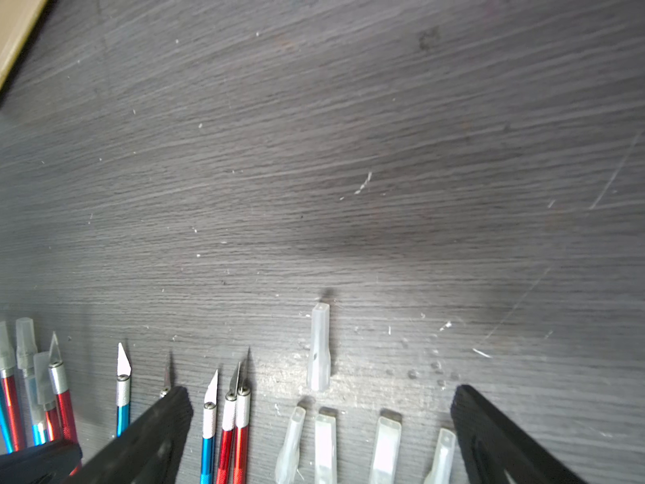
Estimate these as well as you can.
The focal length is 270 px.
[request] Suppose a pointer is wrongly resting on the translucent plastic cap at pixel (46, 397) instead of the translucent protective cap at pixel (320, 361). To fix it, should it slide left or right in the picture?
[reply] right
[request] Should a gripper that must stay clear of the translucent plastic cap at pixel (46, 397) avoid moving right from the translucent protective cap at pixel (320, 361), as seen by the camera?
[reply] no
